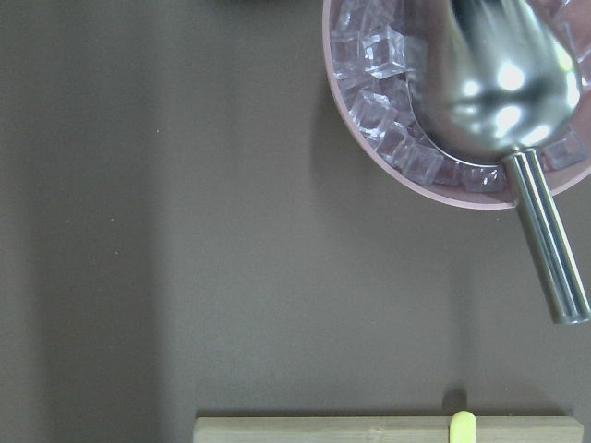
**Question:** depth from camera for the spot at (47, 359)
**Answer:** Approx. 328 millimetres.

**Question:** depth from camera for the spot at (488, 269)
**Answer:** Approx. 353 millimetres.

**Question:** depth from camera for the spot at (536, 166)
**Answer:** Approx. 237 millimetres.

